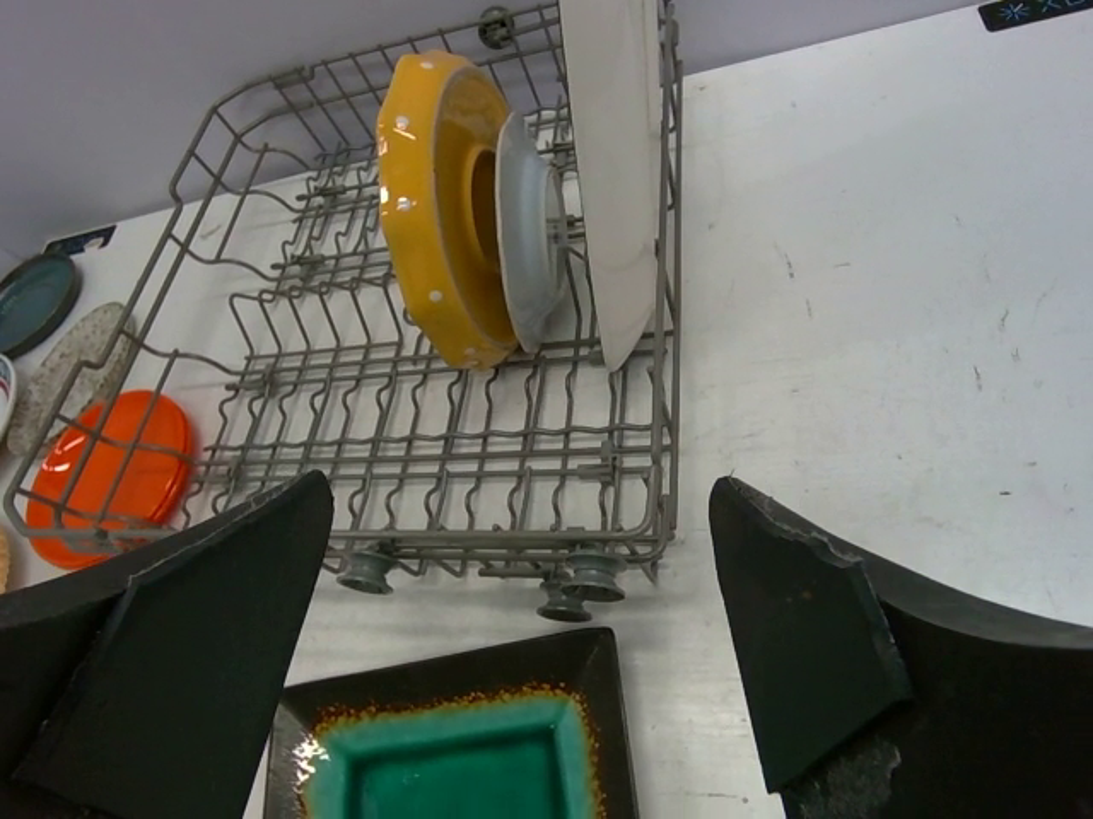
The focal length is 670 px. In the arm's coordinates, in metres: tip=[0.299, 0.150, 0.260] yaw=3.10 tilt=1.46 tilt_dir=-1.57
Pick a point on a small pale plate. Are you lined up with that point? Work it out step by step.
Small pale plate: pixel (530, 186)
Going straight down, the gripper lands at: (696, 689)
Offset right in the picture ≈ -0.044 m
Offset up in the picture ≈ 0.250 m
Picture right, in the arm's axes = (cos(yaw), sin(yaw)) = (cos(3.10), sin(3.10)) = (-0.999, 0.042)
Picture up, in the arm's axes = (-sin(yaw), cos(yaw)) = (-0.042, -0.999)
Move = offset right × picture right + offset up × picture up = -0.044 × (-0.999, 0.042) + 0.250 × (-0.042, -0.999) = (0.033, -0.252) m
New position = tip + move = (0.299, 0.150) + (0.033, -0.252) = (0.332, -0.102) m
Distance to move = √(0.033² + (-0.252)²) = 0.254 m
Lined up (within 0.02 m)? 0.254 ≥ 0.02, so no
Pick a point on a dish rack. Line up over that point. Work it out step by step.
Dish rack: pixel (533, 468)
Going straight down, the gripper lands at: (696, 689)
Offset right in the picture ≈ -0.088 m
Offset up in the picture ≈ 0.138 m
Picture right, in the arm's axes = (cos(yaw), sin(yaw)) = (cos(3.10), sin(3.10)) = (-0.999, 0.042)
Picture up, in the arm's axes = (-sin(yaw), cos(yaw)) = (-0.042, -0.999)
Move = offset right × picture right + offset up × picture up = -0.088 × (-0.999, 0.042) + 0.138 × (-0.042, -0.999) = (0.082, -0.142) m
New position = tip + move = (0.299, 0.150) + (0.082, -0.142) = (0.381, 0.008) m
Distance to move = √(0.082² + (-0.142)²) = 0.164 m
Lined up already (within 0.02 m)? 0.164 ≥ 0.02, so no
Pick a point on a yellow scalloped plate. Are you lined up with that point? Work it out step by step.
Yellow scalloped plate: pixel (441, 115)
Going straight down, the gripper lands at: (696, 689)
Offset right in the picture ≈ -0.073 m
Offset up in the picture ≈ 0.255 m
Picture right, in the arm's axes = (cos(yaw), sin(yaw)) = (cos(3.10), sin(3.10)) = (-0.999, 0.042)
Picture up, in the arm's axes = (-sin(yaw), cos(yaw)) = (-0.042, -0.999)
Move = offset right × picture right + offset up × picture up = -0.073 × (-0.999, 0.042) + 0.255 × (-0.042, -0.999) = (0.062, -0.258) m
New position = tip + move = (0.299, 0.150) + (0.062, -0.258) = (0.361, -0.108) m
Distance to move = √(0.062² + (-0.258)²) = 0.265 m
Lined up (within 0.02 m)? 0.265 ≥ 0.02, so no
